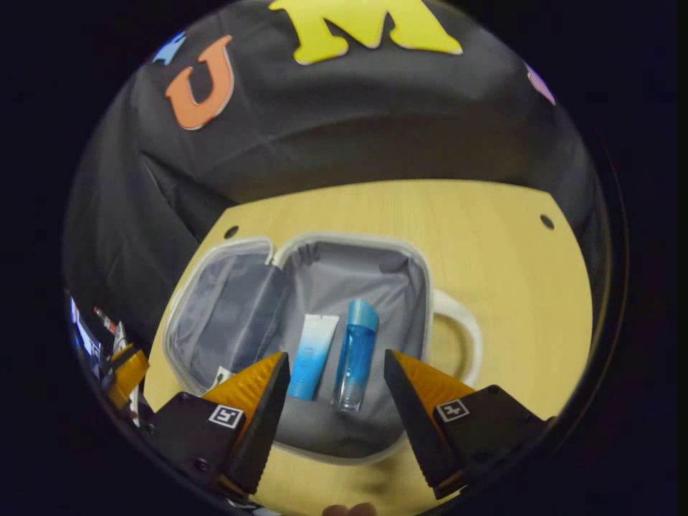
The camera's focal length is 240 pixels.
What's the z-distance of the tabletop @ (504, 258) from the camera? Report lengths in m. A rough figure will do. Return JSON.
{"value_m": 0.34}
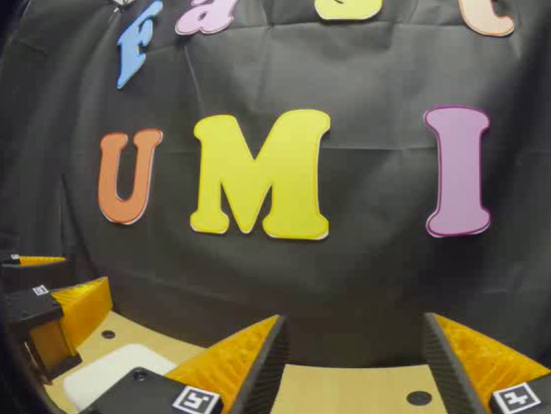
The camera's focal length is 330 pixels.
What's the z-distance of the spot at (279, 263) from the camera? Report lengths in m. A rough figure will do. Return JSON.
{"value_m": 0.75}
